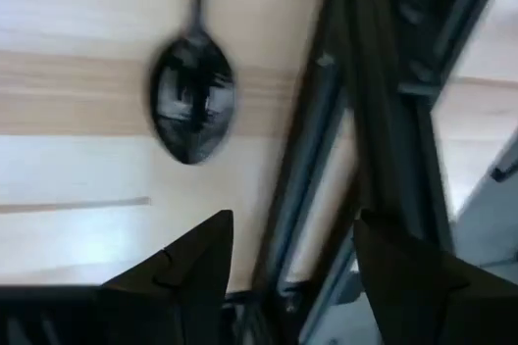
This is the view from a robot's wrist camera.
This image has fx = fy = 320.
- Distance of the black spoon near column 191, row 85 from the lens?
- I'd say 13.6 cm.
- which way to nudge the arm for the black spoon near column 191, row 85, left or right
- Should be left.
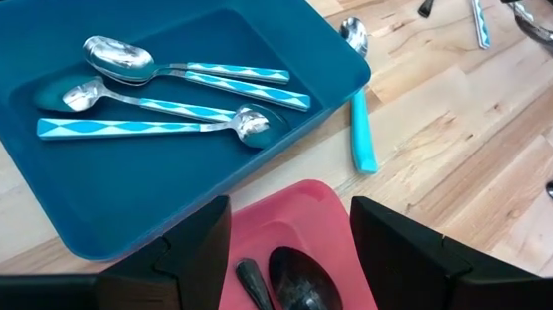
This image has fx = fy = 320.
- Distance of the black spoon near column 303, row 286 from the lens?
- I'd say 23.9 cm.
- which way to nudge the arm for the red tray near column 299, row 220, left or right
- Should be right.
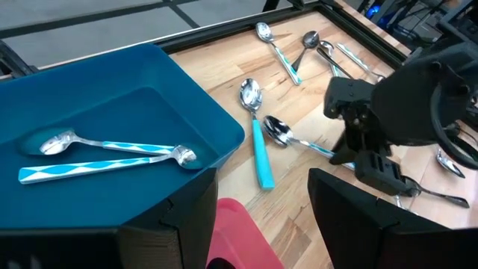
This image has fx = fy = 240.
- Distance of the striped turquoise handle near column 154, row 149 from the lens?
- I'd say 29.4 cm.
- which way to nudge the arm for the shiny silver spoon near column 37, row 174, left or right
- Should be left.
